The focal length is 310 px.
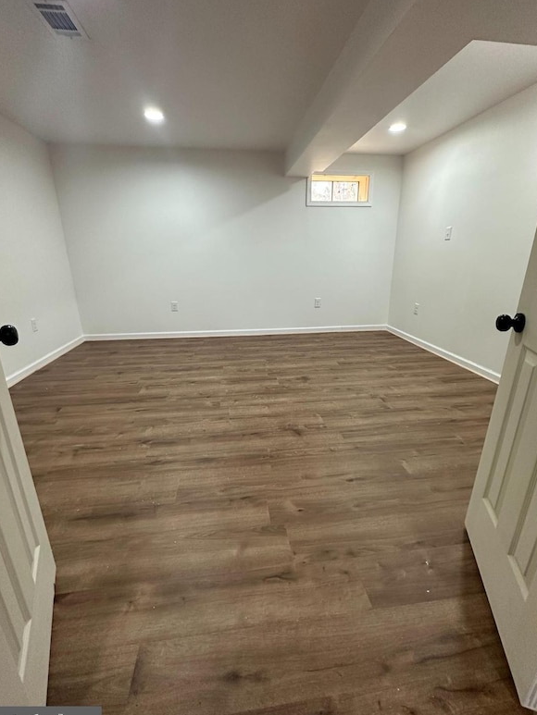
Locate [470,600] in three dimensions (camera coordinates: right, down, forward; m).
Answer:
(0.71, 0.86, 1.11)

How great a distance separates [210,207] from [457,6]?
10.9ft

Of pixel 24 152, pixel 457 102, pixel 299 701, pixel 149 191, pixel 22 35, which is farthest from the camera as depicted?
pixel 149 191

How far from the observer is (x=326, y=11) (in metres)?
1.62

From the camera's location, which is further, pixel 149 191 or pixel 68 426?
pixel 149 191

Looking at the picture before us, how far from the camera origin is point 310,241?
14.4ft

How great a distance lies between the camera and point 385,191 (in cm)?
430

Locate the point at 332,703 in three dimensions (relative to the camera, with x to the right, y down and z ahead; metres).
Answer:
(0.17, 0.94, 0.86)

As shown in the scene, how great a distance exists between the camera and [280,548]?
1310 mm

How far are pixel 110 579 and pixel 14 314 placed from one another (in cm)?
292

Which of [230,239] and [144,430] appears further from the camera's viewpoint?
[230,239]

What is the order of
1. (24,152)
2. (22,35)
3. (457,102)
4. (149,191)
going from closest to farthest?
1. (22,35)
2. (457,102)
3. (24,152)
4. (149,191)

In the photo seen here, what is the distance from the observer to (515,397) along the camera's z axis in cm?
103

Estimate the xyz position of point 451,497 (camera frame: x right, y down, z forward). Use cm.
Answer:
(92, 70, 157)

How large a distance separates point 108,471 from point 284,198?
3851 millimetres

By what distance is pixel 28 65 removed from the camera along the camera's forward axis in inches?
83.6

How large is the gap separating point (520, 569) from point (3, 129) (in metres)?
4.73

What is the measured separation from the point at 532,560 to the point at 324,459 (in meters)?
1.07

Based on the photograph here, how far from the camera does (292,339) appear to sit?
443 centimetres

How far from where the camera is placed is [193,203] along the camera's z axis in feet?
13.3

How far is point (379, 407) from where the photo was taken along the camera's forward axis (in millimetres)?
2476

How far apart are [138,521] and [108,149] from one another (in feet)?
13.9

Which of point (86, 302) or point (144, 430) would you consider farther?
point (86, 302)
